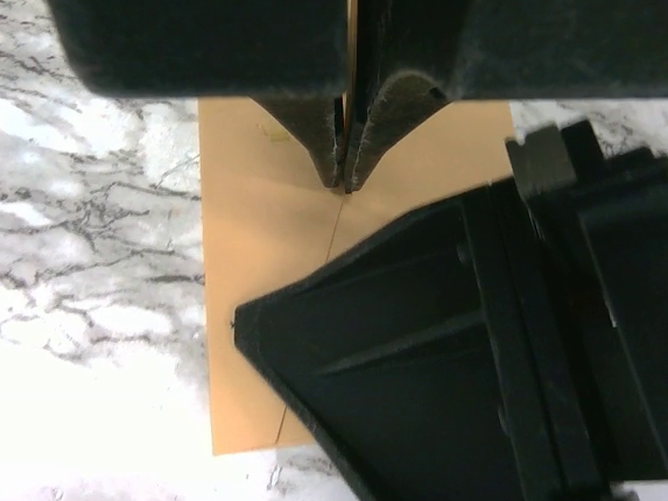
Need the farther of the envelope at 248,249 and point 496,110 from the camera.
Point 496,110
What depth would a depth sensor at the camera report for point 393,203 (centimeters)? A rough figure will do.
15 centimeters
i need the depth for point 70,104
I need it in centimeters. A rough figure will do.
15 centimeters
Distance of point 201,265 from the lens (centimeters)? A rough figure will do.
14 centimeters
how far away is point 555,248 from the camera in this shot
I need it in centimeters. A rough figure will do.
7 centimeters
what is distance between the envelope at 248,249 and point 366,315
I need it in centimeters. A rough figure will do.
5 centimeters
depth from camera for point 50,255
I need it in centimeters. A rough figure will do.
14 centimeters
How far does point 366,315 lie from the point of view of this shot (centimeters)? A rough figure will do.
10 centimeters
